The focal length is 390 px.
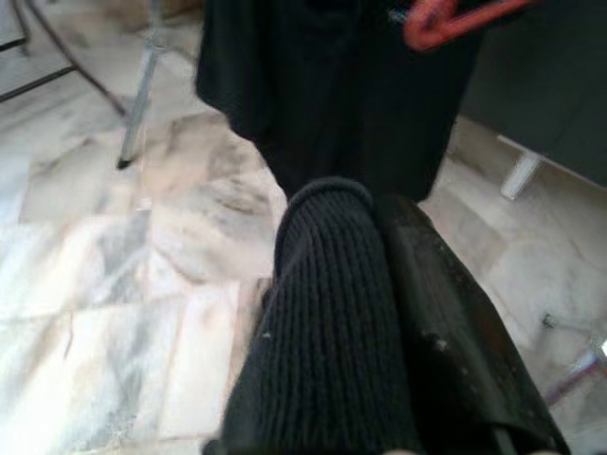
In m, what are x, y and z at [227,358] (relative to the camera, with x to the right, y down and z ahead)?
(-0.153, 0.274, 0.762)

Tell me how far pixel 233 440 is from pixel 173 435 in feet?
2.42

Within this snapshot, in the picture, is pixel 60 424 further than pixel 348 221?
Yes

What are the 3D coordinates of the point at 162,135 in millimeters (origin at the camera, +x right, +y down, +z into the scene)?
(-423, -258, 1150)

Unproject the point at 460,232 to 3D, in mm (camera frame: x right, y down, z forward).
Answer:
(390, 29, 956)

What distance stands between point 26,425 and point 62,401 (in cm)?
6.1

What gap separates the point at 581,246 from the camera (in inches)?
36.79

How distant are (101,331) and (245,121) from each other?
558 millimetres

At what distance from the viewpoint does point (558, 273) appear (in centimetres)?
89.1

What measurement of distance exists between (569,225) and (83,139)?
1.36m

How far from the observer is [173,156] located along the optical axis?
109.6cm

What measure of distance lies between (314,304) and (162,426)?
0.77 metres

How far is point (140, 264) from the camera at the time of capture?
88.7cm

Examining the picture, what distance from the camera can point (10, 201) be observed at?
3.265 ft

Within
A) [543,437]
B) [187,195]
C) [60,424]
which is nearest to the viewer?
[543,437]

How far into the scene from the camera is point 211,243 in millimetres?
924

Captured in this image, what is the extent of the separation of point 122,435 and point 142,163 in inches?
27.09

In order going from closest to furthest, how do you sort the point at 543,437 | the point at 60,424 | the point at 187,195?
the point at 543,437 < the point at 60,424 < the point at 187,195

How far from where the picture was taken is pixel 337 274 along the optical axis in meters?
0.06

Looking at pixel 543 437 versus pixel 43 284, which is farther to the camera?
pixel 43 284

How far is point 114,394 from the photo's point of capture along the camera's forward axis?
2.362ft

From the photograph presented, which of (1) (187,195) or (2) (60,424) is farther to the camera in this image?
(1) (187,195)

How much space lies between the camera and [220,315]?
2.680ft
